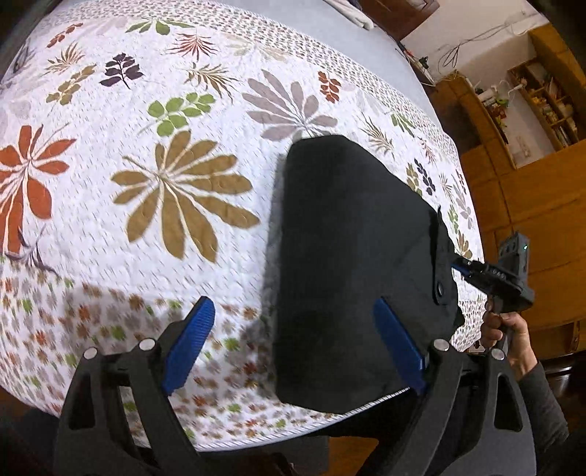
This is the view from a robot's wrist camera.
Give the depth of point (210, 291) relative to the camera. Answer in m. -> 0.16 metres
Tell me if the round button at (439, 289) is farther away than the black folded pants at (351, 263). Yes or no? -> Yes
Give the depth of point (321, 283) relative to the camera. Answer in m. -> 0.16 metres
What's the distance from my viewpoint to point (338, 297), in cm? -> 15 centimetres
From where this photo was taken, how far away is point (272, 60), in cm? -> 30 centimetres
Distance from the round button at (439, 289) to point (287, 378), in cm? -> 18 centimetres
